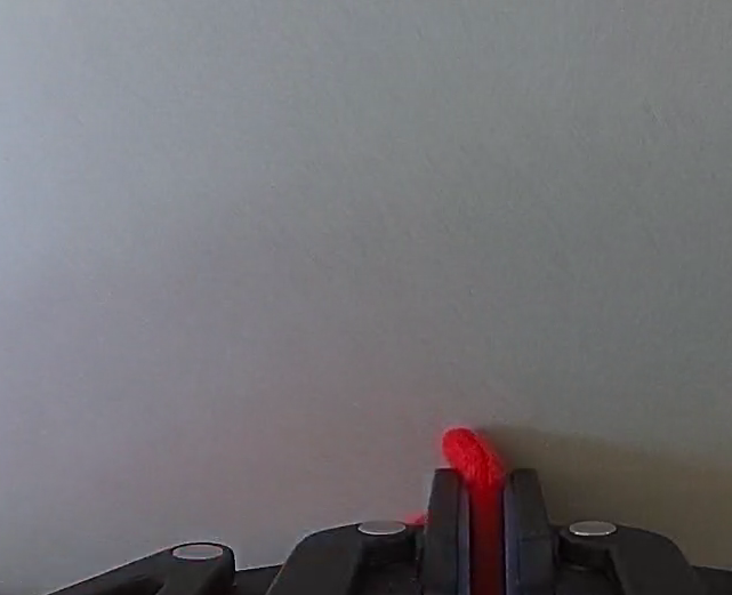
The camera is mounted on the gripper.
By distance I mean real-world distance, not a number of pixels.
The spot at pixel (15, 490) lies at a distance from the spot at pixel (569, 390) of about 13cm.
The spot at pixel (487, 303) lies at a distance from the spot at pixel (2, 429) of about 11cm.
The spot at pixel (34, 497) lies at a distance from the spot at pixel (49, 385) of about 3cm.
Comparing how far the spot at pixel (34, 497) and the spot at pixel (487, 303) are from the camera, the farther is the spot at pixel (34, 497).
